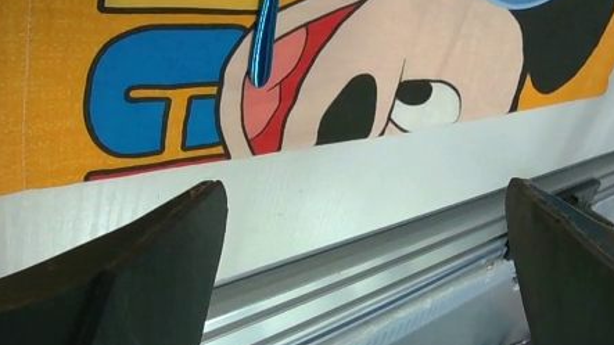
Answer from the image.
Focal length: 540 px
lateral gap from the jaws to the thin blue handle:
43 mm to the left
the thin blue handle forward separation from the gripper tips along the approach axis:
99 mm
